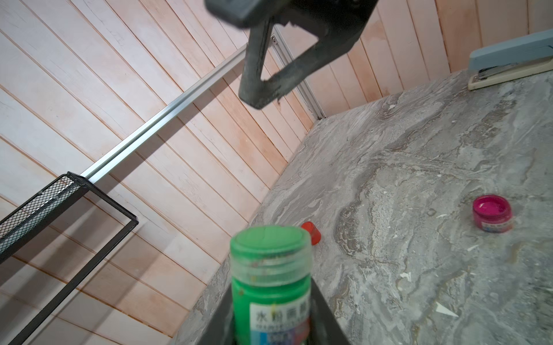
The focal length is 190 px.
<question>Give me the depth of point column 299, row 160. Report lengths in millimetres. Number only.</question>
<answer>681</answer>
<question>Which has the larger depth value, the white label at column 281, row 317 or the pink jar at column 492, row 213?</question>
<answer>pink jar</answer>
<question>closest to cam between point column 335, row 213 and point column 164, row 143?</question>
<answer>point column 335, row 213</answer>
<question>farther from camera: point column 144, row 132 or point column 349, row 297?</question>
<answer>point column 144, row 132</answer>
